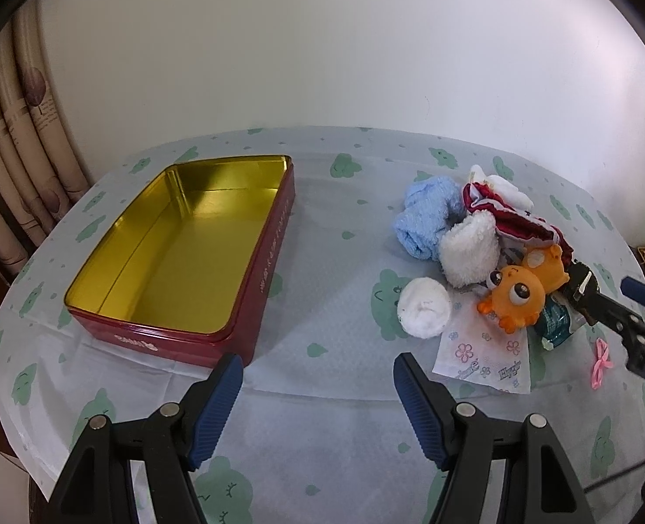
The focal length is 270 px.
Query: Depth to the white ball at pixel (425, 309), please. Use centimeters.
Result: 17.8
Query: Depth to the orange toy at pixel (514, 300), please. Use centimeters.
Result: 15.8
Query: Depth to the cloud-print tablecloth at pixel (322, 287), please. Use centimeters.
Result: 22.8
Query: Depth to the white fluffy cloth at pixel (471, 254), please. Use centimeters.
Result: 19.0
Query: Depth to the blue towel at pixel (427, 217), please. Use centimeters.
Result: 22.9
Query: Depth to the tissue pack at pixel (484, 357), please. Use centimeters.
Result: 16.2
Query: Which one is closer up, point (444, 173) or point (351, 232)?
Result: point (351, 232)
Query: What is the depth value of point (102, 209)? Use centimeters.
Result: 35.0
